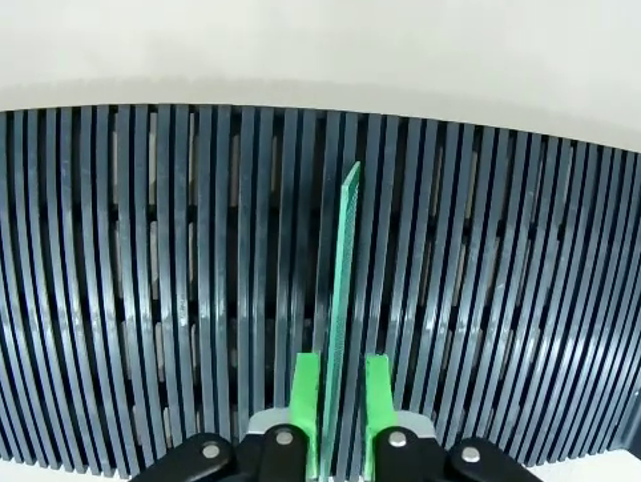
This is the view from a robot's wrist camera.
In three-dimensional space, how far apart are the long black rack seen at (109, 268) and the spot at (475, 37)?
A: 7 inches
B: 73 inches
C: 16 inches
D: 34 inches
A
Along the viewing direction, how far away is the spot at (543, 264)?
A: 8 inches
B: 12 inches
A
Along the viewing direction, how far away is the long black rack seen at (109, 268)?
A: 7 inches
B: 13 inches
A
